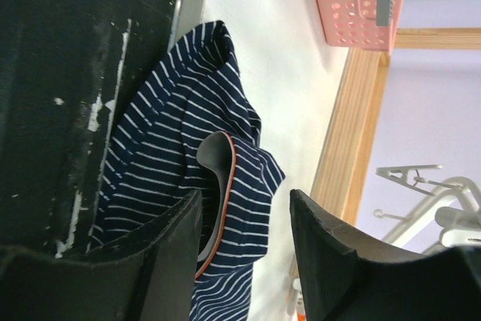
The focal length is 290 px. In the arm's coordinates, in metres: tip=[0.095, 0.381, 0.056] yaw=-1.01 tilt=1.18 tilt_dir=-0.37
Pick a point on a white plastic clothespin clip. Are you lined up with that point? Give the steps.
White plastic clothespin clip: at (473, 229)
Where the gripper would land if lowered vertically: (232, 191)
Error right in the image: about 0.079 m
Error up in the image: about -0.031 m
Image right, in the arm's axes = (cos(yaw), sin(yaw)) = (cos(-1.01), sin(-1.01)) = (0.532, -0.847)
Image up, in the arm's axes = (-sin(yaw), cos(yaw)) = (0.847, 0.532)
Move = error right * image right + error up * image up = 0.079 * (0.532, -0.847) + (-0.031) * (0.847, 0.532) = (0.016, -0.083) m
Goal = tip + move = (0.095, 0.381) + (0.016, -0.083) = (0.111, 0.298) m
Distance to move = sqrt(0.016^2 + (-0.083)^2) = 0.085 m
Lined up (within 0.02 m)? 0.085 >= 0.02, so no
